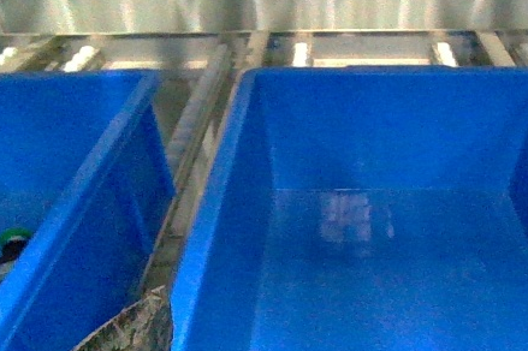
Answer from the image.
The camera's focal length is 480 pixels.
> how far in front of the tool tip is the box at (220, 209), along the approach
Approximately 25.9 cm.
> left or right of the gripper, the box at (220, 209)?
The answer is left.
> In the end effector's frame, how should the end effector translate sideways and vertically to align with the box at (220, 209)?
It's 9.2 cm left and 13.2 cm down in the gripper's frame.
